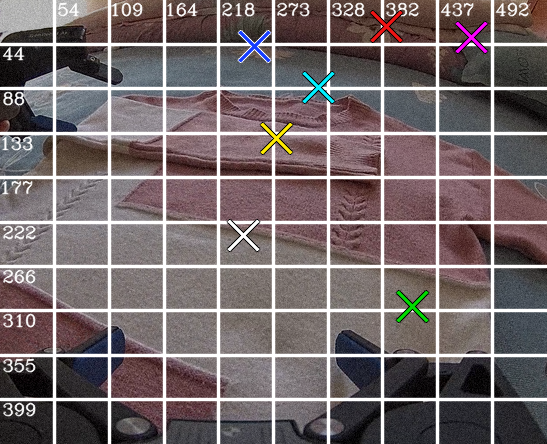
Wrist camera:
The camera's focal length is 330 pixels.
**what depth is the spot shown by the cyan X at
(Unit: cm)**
49.7 cm

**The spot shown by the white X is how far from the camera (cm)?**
21.4 cm

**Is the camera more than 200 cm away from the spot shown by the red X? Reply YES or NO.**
NO

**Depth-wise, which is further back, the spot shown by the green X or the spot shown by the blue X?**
The spot shown by the blue X

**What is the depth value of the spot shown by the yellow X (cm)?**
32.2 cm

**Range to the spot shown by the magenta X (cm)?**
65.2 cm

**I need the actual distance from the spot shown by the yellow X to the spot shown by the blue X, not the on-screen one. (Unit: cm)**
60.6 cm

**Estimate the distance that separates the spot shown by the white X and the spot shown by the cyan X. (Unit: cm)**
37.4 cm

